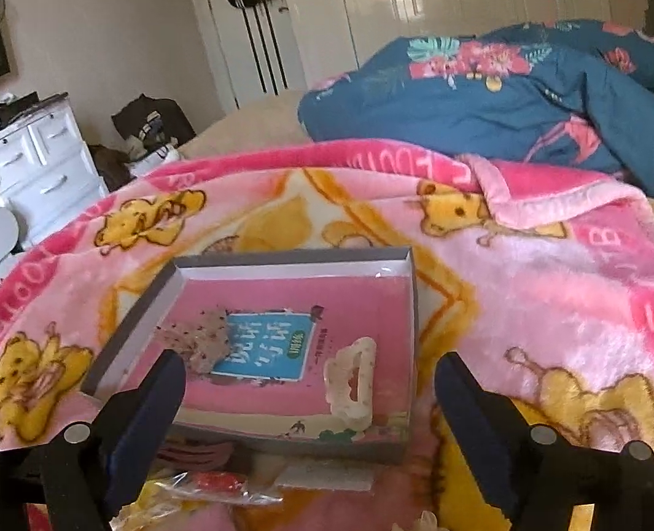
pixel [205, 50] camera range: 2.951 m
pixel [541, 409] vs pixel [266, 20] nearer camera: pixel [541, 409]
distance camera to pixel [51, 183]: 1.231 m
